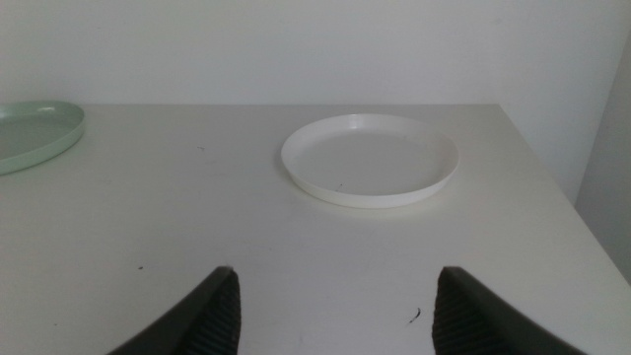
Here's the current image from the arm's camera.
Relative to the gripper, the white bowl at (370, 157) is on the right.
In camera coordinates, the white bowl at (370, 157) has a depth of 49 cm.
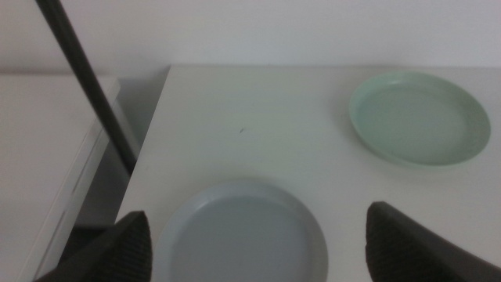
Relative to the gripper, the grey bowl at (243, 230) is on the left.
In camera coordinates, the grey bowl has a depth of 42 cm.
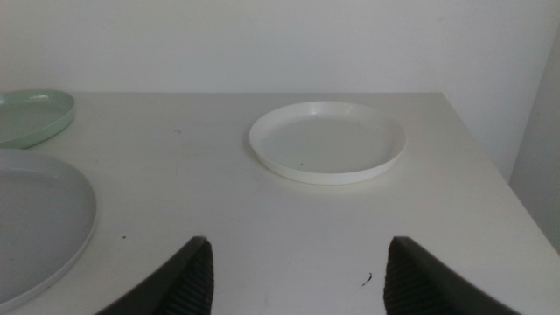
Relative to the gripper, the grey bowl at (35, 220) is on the left.
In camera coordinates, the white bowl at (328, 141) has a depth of 49 cm.
